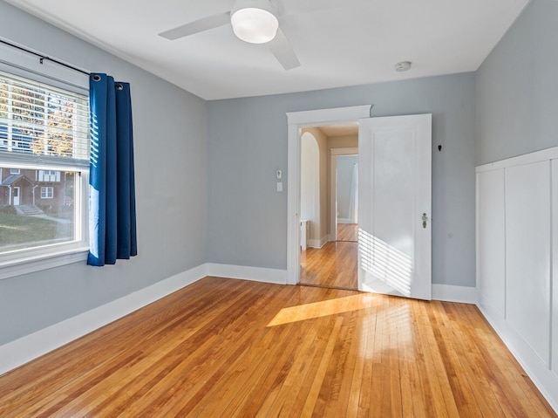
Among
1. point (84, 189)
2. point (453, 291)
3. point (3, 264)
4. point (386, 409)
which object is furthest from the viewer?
point (453, 291)

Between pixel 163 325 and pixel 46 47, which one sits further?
pixel 163 325

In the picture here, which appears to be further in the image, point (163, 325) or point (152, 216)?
point (152, 216)

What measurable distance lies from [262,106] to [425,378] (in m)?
3.52

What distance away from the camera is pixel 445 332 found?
2721mm

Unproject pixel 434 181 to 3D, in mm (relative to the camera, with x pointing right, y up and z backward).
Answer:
(1761, 306, -3510)

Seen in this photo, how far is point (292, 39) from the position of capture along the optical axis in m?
2.65

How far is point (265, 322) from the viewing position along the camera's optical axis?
2928 millimetres

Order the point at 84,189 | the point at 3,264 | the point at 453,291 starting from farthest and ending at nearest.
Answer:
the point at 453,291, the point at 84,189, the point at 3,264

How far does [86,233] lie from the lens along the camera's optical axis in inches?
108

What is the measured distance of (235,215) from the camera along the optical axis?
4402 mm

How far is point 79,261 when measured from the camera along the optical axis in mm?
2645

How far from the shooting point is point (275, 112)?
13.6 feet

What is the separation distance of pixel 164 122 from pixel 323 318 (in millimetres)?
2784

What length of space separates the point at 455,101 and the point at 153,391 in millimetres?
3878

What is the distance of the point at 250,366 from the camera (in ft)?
7.23

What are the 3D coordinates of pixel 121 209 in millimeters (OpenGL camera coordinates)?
(-1449, 0, -2855)

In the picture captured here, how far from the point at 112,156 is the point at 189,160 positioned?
1413mm

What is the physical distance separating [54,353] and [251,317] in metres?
1.60

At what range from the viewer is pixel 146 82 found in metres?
3.36

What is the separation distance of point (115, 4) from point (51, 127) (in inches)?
41.4

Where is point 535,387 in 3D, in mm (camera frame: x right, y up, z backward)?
(1609, -1120, -1943)

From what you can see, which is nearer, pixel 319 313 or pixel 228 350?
pixel 228 350
